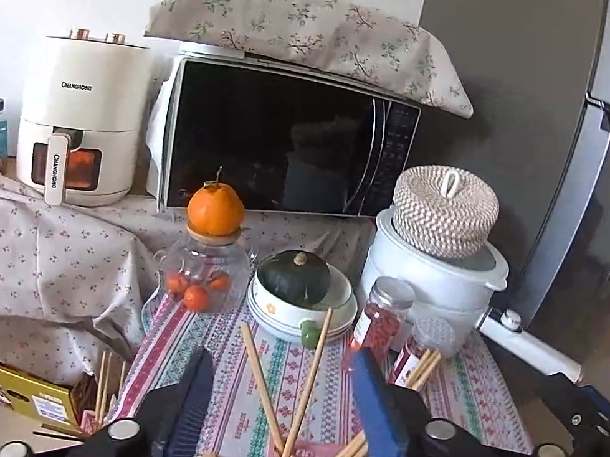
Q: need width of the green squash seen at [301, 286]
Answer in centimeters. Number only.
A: 10.9
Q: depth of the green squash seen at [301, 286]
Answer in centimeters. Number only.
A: 55.9
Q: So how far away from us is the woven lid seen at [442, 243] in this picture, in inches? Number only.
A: 19.6
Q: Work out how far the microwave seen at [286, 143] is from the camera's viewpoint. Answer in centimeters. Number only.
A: 62.9
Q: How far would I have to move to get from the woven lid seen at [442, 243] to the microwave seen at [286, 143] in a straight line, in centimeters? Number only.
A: 30.6
